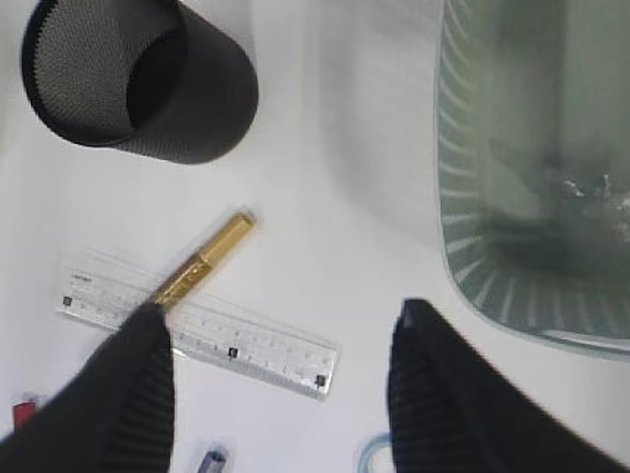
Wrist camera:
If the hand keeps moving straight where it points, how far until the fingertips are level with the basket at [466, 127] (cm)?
22.2 cm.
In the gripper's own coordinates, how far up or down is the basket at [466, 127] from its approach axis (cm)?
5.1 cm down.
